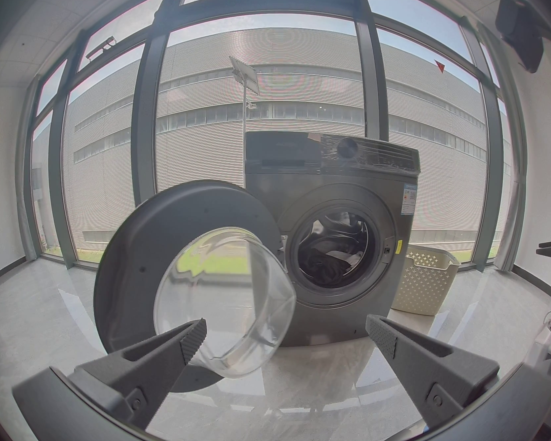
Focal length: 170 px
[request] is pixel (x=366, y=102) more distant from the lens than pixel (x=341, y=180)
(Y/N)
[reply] Y
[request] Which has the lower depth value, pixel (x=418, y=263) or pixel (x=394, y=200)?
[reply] pixel (x=394, y=200)
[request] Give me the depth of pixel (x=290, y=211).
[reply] 518 mm
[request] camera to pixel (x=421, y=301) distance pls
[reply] 725 mm
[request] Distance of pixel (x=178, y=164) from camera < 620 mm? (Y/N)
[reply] N
